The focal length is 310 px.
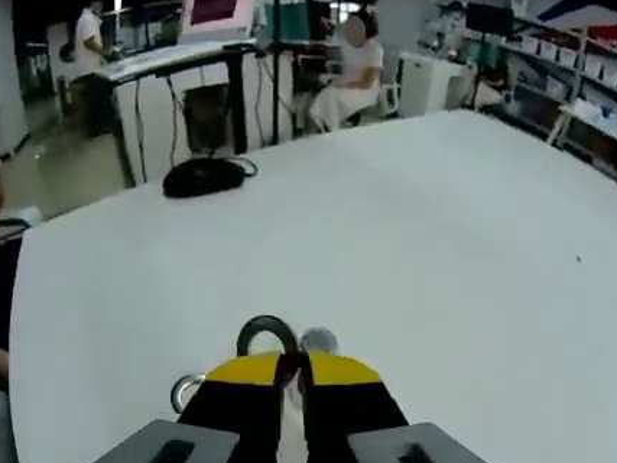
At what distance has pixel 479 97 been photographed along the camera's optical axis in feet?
11.20

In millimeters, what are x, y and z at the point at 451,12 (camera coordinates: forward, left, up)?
(3461, -2308, 3318)

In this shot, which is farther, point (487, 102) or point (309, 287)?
point (487, 102)

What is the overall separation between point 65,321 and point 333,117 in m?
2.16

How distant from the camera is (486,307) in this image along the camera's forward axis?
247 millimetres

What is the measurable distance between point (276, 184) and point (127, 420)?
1.097ft

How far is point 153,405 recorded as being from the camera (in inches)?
6.58

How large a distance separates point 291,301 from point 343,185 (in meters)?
0.21

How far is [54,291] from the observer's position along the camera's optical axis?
0.761 ft

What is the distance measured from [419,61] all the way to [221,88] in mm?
2354

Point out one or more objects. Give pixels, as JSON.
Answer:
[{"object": "washer", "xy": [268, 336]}]

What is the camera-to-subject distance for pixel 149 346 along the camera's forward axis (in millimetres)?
206

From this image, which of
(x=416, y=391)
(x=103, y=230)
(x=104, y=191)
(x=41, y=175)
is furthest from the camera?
(x=41, y=175)

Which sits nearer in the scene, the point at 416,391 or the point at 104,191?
the point at 416,391

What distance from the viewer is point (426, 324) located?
0.23 metres

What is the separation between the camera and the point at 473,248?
1.032ft

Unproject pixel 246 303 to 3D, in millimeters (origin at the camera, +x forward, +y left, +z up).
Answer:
(250, 52, -61)

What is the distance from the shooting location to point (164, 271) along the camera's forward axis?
27.3cm
